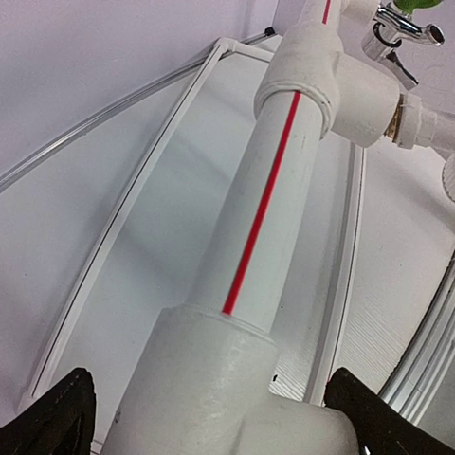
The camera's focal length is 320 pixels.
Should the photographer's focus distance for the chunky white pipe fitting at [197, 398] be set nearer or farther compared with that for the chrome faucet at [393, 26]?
nearer
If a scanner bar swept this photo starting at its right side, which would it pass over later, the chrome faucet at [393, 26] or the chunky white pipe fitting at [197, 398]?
the chunky white pipe fitting
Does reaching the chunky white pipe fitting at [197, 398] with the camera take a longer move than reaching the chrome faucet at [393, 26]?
no
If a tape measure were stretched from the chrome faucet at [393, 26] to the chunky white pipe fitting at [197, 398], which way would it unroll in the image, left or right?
left
